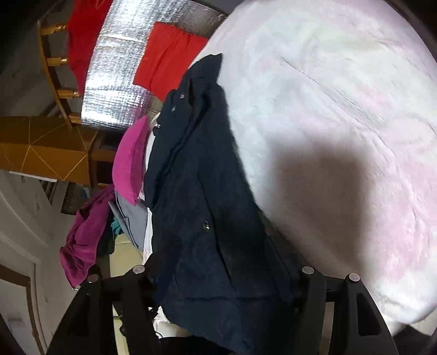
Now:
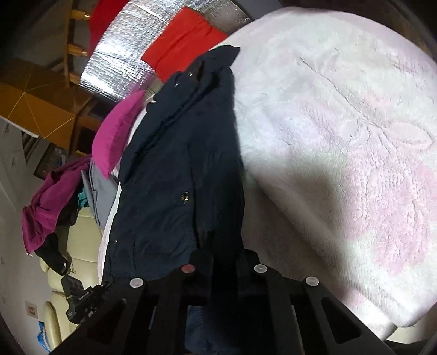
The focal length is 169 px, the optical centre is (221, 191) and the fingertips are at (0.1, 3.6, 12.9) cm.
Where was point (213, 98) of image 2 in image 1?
[209, 121]
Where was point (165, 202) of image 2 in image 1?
[191, 230]
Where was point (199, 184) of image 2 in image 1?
[216, 213]
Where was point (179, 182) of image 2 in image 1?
[199, 211]
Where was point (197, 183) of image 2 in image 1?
[214, 212]
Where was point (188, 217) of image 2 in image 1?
[213, 245]
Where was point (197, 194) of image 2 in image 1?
[216, 223]
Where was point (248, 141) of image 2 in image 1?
[250, 167]
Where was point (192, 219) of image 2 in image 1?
[217, 247]
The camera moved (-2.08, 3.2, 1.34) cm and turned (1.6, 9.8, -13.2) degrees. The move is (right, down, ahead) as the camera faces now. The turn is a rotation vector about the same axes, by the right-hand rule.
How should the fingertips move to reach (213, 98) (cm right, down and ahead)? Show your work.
Same point in image 1: (209, 121)
Lens distortion: too large to triangulate
Depth by eye ≈ 21.8 cm
Right of the camera ≈ -1.2 cm
Down from the camera ≈ -13.5 cm
From the fingertips = (right, down, depth) - fingertips = (-1.2, -13.5, 21.8) - (0.1, 3.6, 12.9) = (-1.3, -17.1, 8.9) cm
If I closed now, would that point be between the fingertips? no
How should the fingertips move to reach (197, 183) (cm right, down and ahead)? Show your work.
Same point in image 1: (214, 212)
Lens distortion: small
Without the rotation = (214, 212) rotated by (-1.6, -9.8, 13.2) degrees = (179, 212)
Shift in y = 212 - 183 = 29 px
Pixels from centre = 212 - 191 = 21 px
Depth = (focal length * move down - pixels from centre * move ahead) / shift = (169 * 3.2 - 21 * 1.34) / 29 = (540.8 - 28.14) / 29 = 512.66 / 29 = 17.7 cm
Right of the camera = (x - centre x) * depth / focal length = (197 - 221) * 17.7 / 169 = -2.5 cm
Down from the camera = (y - centre y) * depth / focal length = (183 - 191) * 17.7 / 169 = -0.8 cm
From the fingertips = (right, down, depth) - fingertips = (-2.5, -0.8, 17.7) - (0.1, 3.6, 12.9) = (-2.6, -4.4, 4.8) cm
If I closed now, would that point be between the fingertips? no
